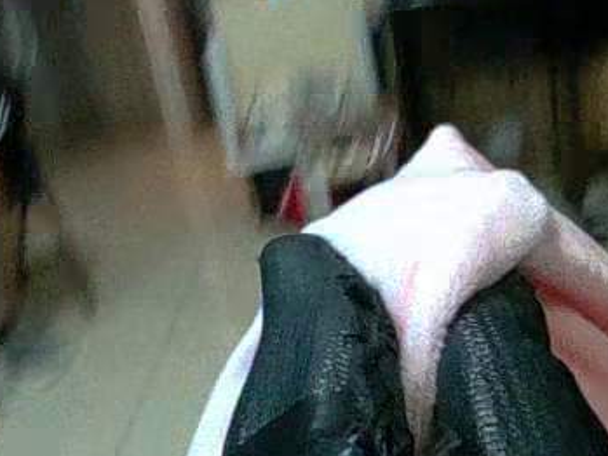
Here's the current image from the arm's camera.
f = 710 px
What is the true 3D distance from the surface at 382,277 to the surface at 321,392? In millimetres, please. 18
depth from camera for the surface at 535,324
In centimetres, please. 7.2
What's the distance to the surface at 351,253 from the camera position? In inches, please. 3.3
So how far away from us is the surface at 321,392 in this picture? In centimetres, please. 6.3
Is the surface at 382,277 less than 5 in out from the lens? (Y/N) Y.
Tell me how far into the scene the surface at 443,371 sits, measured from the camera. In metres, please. 0.069
